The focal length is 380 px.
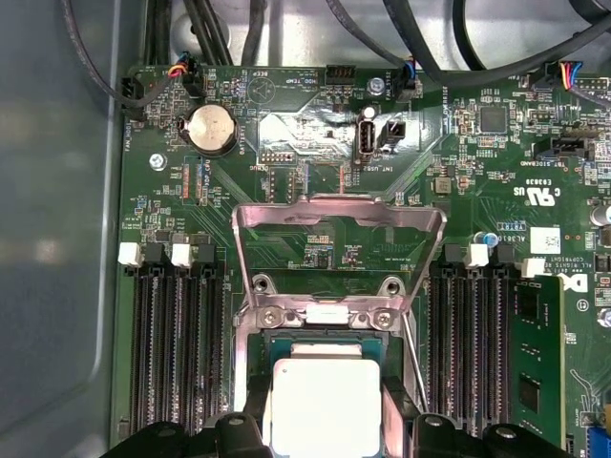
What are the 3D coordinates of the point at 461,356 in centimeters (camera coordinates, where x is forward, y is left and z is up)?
(15.7, -6.6, -5.1)

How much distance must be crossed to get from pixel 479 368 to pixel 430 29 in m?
0.16

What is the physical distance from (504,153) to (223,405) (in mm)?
162

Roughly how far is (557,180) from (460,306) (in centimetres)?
7.1

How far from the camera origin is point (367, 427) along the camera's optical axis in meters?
0.15

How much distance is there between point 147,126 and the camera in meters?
0.17

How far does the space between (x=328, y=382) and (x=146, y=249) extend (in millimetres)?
87

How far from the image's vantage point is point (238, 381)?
0.16 metres

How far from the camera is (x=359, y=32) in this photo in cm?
12.1

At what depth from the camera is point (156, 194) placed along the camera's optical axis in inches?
6.45

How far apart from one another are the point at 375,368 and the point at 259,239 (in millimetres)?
71

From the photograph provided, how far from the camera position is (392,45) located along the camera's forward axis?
181 mm

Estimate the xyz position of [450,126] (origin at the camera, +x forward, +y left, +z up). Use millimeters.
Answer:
(166, -64, 47)

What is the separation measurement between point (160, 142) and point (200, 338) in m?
0.09

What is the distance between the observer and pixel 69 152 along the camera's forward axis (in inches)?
5.17

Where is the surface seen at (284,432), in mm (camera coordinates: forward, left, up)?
(148, 8, -79)

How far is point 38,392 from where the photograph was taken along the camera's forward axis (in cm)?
12.0

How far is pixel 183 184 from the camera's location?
16.4 centimetres
